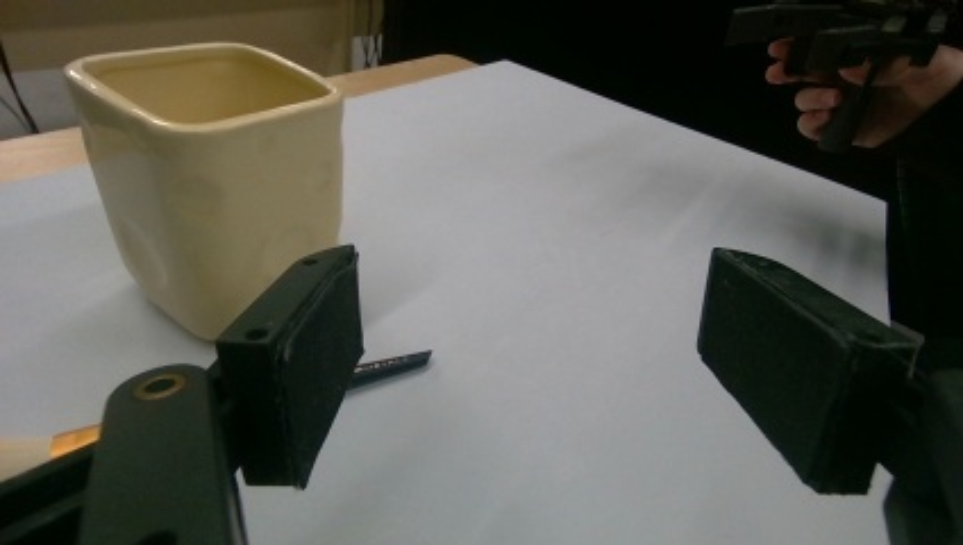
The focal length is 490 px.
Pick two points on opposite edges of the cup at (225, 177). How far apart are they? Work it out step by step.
Actual span ≈ 10.5 cm
Endpoints: (105, 210), (341, 146)
Apparent span = √((341 − 105)² + (210 − 146)²) = 245 px
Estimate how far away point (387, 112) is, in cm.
49.0
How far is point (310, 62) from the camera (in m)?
1.998
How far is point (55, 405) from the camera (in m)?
0.197
